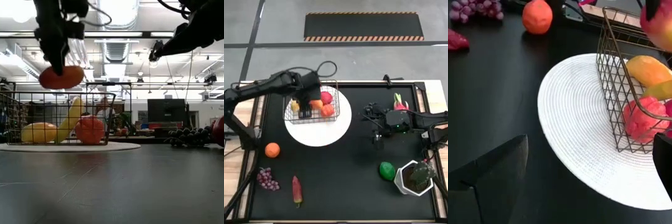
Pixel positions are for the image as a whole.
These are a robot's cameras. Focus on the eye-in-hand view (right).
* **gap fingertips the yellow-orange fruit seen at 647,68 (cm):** 38.2
